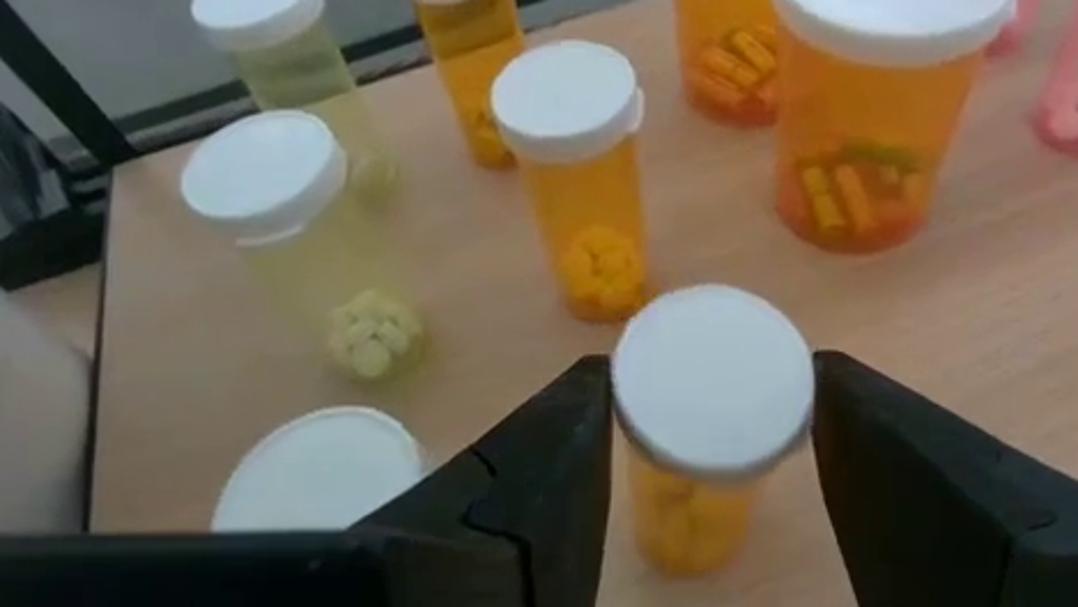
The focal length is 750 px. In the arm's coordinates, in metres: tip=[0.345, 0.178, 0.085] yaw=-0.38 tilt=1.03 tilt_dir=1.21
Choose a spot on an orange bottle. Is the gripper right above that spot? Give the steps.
Orange bottle: at (699, 440)
Going straight down, the gripper lands at: (710, 387)
Error right in the picture ≈ -0.003 m
Error up in the picture ≈ -0.014 m
Picture right, in the arm's axes = (cos(yaw), sin(yaw)) = (cos(-0.38), sin(-0.38)) = (0.929, -0.371)
Picture up, in the arm's axes = (-sin(yaw), cos(yaw)) = (0.371, 0.929)
Move = error right · picture right + error up · picture up = -0.003 · (0.929, -0.371) + (-0.014) · (0.371, 0.929) = (-0.008, -0.012) m
New position = tip + move = (0.345, 0.178) + (-0.008, -0.012) = (0.337, 0.166) m
Length of the move = √((-0.008)² + (-0.012)²) = 0.014 m
Lined up (within 0.02 m)? 0.014 < 0.02, so yes
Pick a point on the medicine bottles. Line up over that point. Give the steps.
Medicine bottles: at (587, 182)
Going straight down, the gripper lands at: (710, 387)
Error right in the picture ≈ -0.020 m
Error up in the picture ≈ 0.046 m
Picture right, in the arm's axes = (cos(yaw), sin(yaw)) = (cos(-0.38), sin(-0.38)) = (0.929, -0.371)
Picture up, in the arm's axes = (-sin(yaw), cos(yaw)) = (0.371, 0.929)
Move = error right · picture right + error up · picture up = -0.020 · (0.929, -0.371) + 0.046 · (0.371, 0.929) = (-0.002, 0.050) m
New position = tip + move = (0.345, 0.178) + (-0.002, 0.050) = (0.343, 0.228) m
Length of the move = √((-0.002)² + 0.050²) = 0.050 m
Lined up to begin with (within 0.02 m)? 0.050 ≥ 0.02, so no
